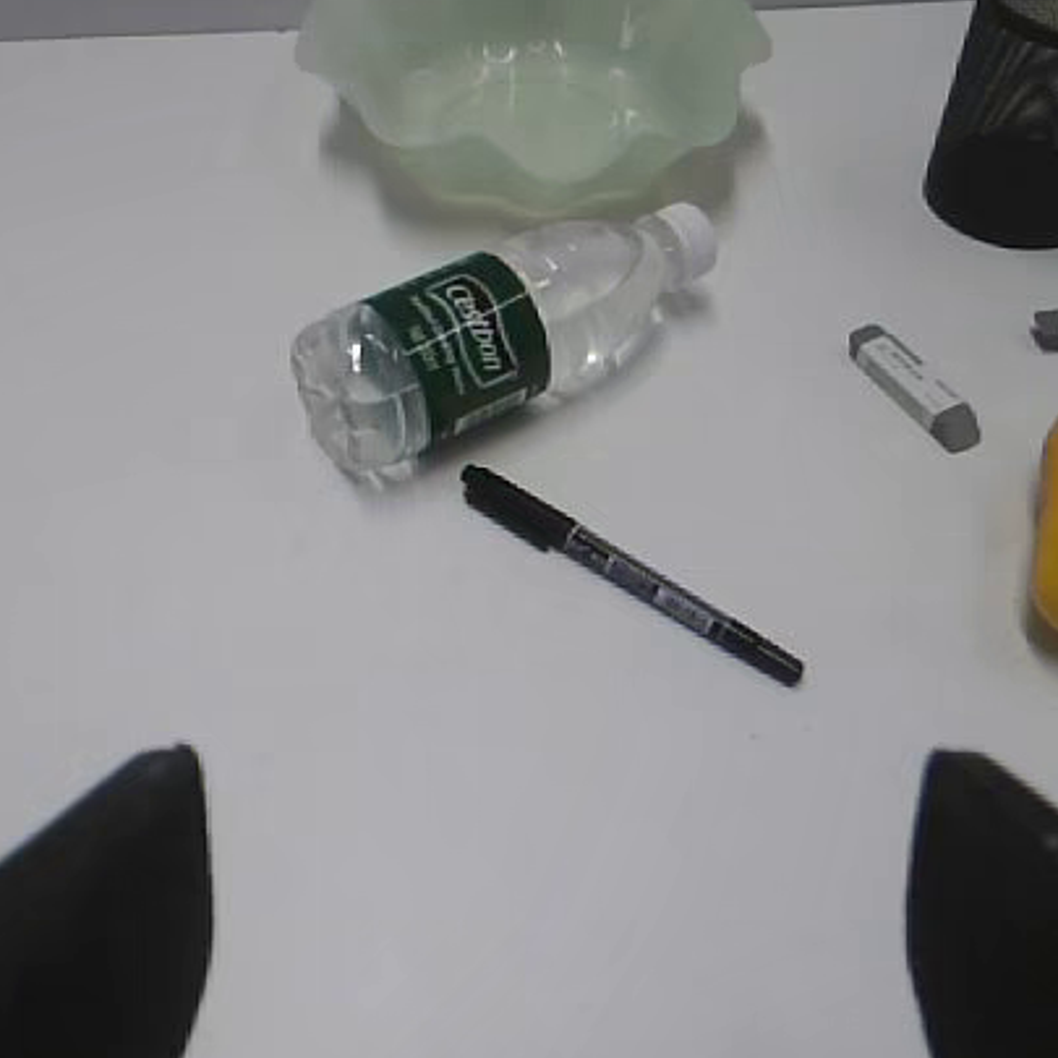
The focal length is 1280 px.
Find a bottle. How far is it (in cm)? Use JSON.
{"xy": [440, 353], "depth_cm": 44.6}
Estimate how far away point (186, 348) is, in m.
0.521
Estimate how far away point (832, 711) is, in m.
0.410
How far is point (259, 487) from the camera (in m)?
0.471
